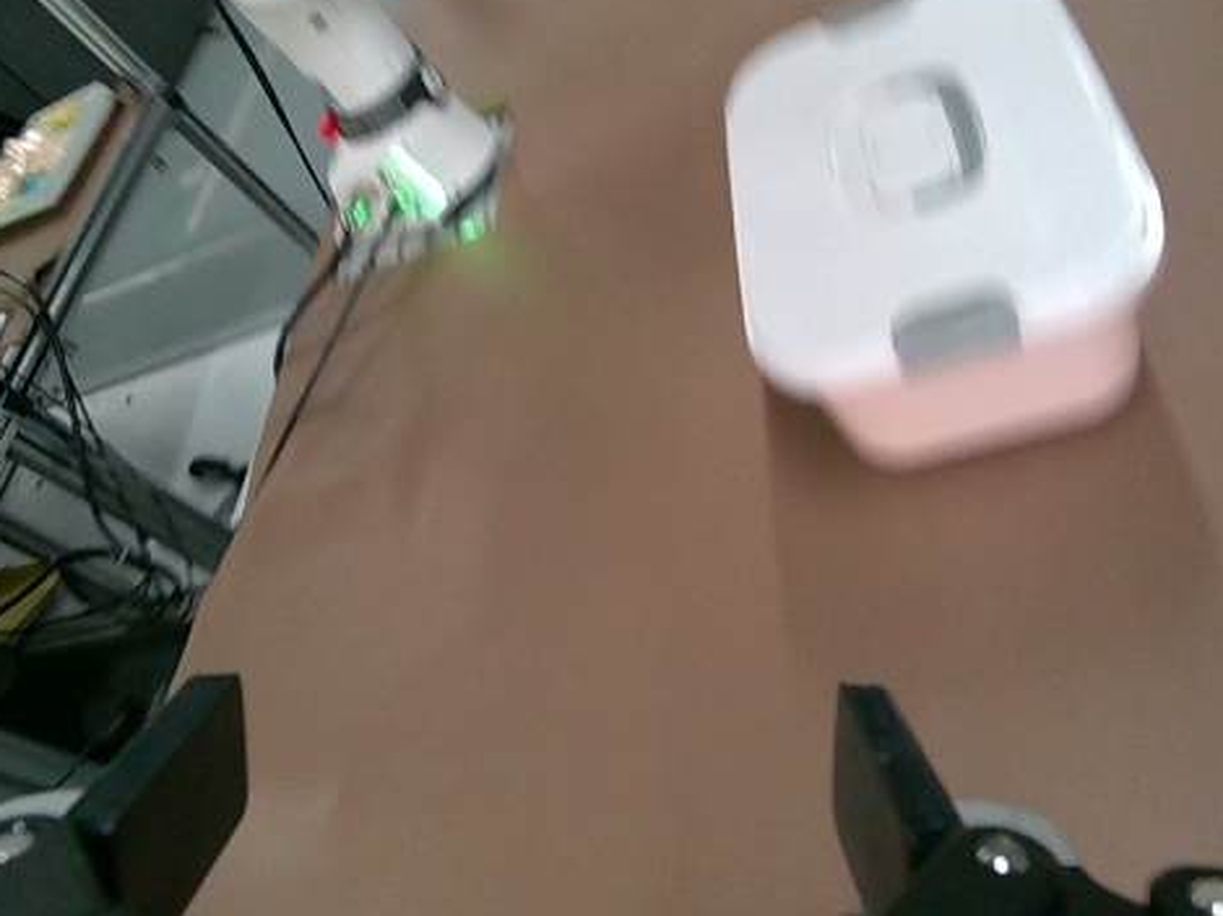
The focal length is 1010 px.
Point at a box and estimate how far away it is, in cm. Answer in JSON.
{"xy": [948, 193], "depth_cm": 60.5}
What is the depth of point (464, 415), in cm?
93.9
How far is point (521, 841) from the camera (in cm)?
65.8
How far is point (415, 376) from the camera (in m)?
1.013
